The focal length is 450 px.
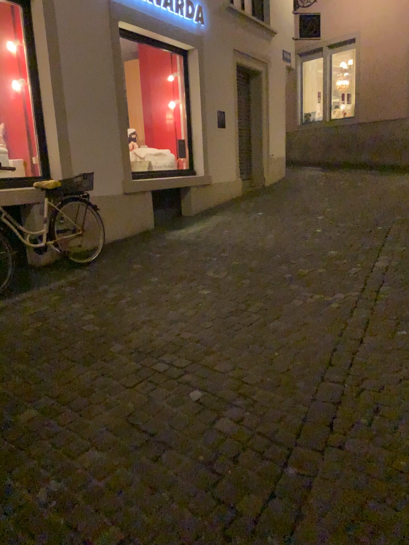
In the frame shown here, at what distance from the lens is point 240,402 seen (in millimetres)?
2318

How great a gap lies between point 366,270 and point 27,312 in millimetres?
2938

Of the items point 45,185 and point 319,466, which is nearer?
point 319,466

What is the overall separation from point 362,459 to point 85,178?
3.97m

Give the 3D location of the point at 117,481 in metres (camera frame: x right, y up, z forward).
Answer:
(-0.35, -0.88, 1.84)

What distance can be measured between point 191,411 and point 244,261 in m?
2.46

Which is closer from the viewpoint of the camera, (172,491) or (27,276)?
(172,491)

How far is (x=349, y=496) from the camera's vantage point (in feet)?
5.55

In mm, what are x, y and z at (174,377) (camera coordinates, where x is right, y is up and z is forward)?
(-165, -628, 2568)

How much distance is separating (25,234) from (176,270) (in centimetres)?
146

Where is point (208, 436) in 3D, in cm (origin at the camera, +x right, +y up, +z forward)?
(2, -78, 208)

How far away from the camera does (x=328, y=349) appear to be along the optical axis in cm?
279

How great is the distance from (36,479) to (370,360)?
185cm

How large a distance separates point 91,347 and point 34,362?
36 centimetres

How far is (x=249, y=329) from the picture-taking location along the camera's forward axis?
122 inches

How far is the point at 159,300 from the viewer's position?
3.66 metres

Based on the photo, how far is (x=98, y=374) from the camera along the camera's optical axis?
8.60ft

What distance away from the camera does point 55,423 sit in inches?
87.0

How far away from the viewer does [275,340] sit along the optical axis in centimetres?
294

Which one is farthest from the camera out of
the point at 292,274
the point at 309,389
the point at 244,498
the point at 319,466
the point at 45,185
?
the point at 45,185

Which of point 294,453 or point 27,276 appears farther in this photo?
point 27,276

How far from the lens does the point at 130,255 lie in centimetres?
498

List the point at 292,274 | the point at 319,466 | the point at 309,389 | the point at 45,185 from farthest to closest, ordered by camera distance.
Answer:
the point at 45,185, the point at 292,274, the point at 309,389, the point at 319,466
